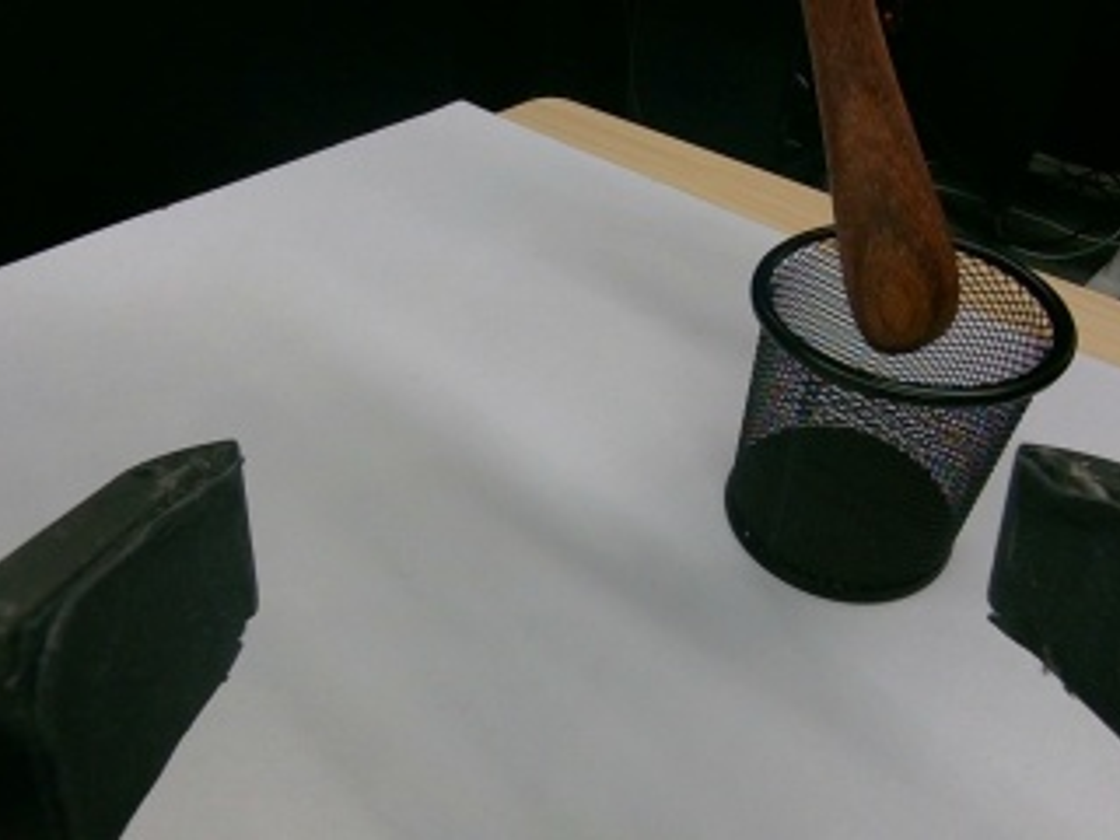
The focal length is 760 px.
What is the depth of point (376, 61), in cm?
101.0
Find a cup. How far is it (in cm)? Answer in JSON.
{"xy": [876, 435], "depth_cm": 21.1}
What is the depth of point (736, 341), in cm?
37.0
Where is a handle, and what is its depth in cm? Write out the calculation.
Location: (894, 243)
Endpoints: (831, 180), (921, 165)
Size in the image = √((921 − 831)² + (180 − 165)²) = 91 px
Real size ≈ 2.2 cm
Distance = focal length × real size / size in the image = 760 × 2.2 / 91 = 18.4 cm
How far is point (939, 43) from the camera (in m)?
1.479
